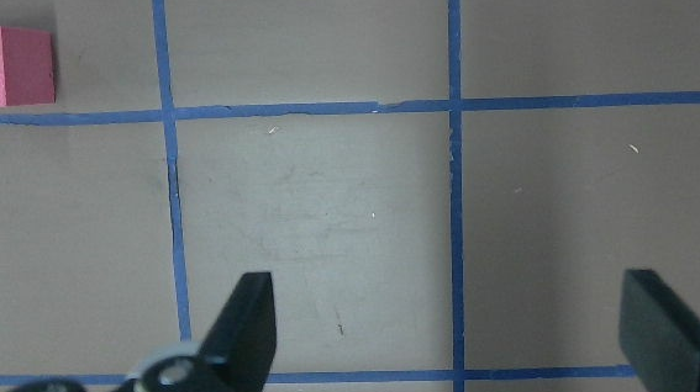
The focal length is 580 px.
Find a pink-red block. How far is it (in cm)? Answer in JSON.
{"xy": [26, 48], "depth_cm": 45.2}
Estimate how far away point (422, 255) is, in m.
0.498
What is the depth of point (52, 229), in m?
0.502
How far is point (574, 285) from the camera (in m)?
0.498
